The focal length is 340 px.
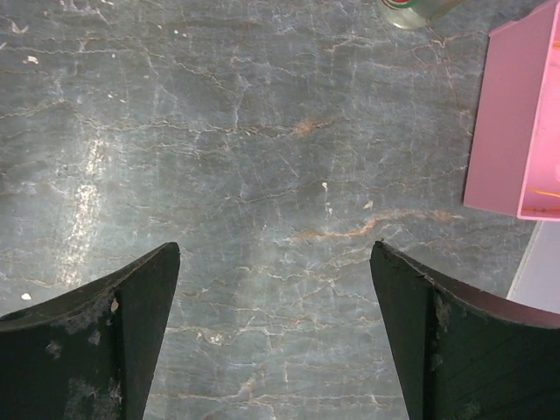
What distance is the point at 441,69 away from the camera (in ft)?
1.045

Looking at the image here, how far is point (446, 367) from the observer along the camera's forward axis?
8.6cm

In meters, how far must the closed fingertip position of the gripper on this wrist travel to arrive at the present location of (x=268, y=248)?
0.176

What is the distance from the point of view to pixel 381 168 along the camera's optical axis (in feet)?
1.071

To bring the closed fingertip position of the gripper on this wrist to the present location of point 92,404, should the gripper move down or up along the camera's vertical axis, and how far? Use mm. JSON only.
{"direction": "down", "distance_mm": 28}

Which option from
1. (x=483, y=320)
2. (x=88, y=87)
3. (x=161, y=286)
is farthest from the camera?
(x=88, y=87)

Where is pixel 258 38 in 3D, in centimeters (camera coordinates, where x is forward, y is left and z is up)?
(29.5, 1.7, 14.9)

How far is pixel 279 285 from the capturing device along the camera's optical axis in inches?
13.06

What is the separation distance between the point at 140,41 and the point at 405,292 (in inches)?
11.30

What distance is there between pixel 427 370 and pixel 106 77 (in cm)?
30.8

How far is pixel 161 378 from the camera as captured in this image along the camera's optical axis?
331 mm

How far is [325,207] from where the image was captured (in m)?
0.325

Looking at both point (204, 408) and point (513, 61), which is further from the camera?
point (204, 408)

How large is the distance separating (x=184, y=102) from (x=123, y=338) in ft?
0.787

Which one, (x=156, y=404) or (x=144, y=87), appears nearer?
(x=144, y=87)

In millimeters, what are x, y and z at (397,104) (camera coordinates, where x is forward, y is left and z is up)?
(319, -112, 99)

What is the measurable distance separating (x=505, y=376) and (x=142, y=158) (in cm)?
29.5

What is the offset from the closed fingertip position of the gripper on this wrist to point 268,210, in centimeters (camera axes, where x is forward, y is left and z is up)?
(17.0, 0.7, 1.8)

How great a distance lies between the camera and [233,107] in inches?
11.85

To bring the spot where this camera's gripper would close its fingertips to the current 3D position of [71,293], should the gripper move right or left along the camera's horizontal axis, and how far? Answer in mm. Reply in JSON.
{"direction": "left", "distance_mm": 55}

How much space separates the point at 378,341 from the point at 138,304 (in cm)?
30.8

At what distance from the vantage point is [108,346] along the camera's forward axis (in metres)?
0.088

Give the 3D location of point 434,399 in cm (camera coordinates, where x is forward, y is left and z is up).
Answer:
(9.3, -4.3, -5.2)

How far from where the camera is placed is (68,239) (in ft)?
0.986

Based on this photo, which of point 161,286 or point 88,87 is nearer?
point 161,286

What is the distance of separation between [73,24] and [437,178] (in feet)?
1.149

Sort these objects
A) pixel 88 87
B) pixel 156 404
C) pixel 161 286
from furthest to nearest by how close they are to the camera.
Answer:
pixel 156 404, pixel 88 87, pixel 161 286
